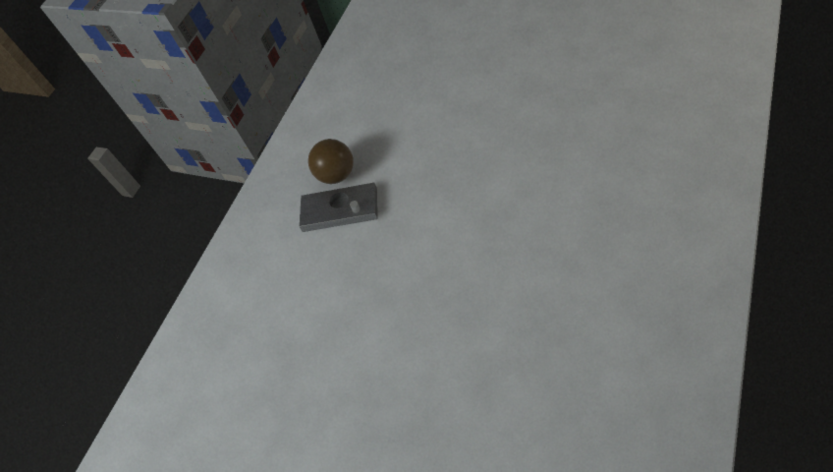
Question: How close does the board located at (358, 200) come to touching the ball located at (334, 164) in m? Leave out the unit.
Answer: 0.009

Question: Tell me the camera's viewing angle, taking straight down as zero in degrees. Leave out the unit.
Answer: 36

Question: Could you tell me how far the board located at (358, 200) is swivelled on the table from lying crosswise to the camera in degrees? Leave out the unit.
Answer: 3

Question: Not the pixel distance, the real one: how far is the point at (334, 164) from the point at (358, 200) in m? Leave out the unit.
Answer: 0.061

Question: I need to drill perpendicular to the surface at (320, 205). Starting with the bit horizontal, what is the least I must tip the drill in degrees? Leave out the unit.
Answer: 90

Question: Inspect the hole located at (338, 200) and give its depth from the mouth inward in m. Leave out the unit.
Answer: 0.013

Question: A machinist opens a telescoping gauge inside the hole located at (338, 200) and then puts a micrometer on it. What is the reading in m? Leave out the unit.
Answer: 0.029

